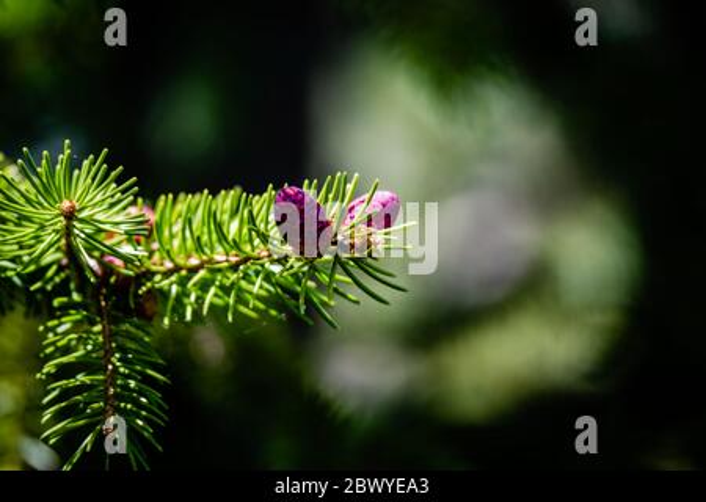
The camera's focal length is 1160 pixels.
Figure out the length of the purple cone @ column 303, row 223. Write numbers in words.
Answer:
Two centimetres
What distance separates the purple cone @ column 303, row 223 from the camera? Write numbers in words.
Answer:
Thirty-two centimetres
